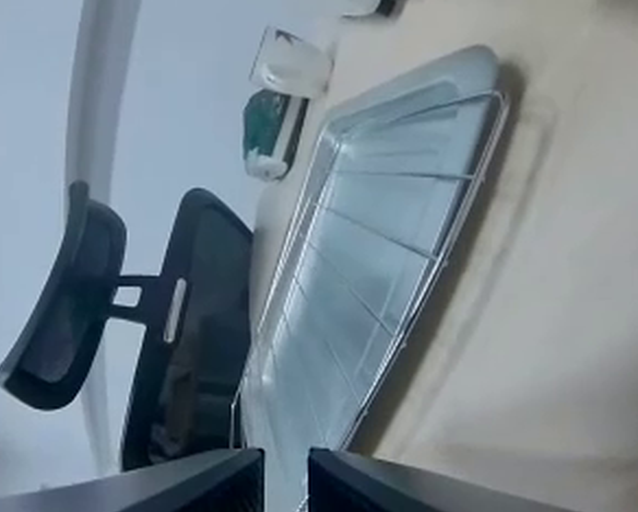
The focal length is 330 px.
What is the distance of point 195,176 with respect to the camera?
1.363 meters

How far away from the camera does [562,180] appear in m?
0.099

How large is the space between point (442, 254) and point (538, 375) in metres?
0.055

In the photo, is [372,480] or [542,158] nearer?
[372,480]

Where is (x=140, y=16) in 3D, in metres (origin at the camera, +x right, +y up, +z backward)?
(-0.628, 0.905, -0.991)

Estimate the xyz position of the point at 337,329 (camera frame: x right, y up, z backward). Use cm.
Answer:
(1.3, -5.0, -22.3)

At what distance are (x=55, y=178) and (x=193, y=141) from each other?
0.615 meters

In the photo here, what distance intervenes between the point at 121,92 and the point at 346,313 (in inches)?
54.78

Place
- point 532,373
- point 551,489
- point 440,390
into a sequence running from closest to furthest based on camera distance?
point 551,489 → point 532,373 → point 440,390

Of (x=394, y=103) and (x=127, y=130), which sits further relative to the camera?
(x=127, y=130)

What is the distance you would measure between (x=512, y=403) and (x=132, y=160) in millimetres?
1538

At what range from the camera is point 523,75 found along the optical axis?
0.400 feet

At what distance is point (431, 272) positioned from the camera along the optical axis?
4.99 inches

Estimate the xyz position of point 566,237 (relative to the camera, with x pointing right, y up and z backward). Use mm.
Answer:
(78, 7, -94)

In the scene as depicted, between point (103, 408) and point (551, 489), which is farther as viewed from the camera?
point (103, 408)

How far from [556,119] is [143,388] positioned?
0.474 m

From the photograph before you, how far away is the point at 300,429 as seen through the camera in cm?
22.9

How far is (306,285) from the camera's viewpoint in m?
0.297

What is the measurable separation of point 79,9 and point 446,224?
1404mm

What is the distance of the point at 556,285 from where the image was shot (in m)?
0.093

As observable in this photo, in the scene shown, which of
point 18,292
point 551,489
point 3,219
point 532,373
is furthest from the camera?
point 18,292

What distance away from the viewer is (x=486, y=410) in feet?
0.335

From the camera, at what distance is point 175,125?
123.7cm
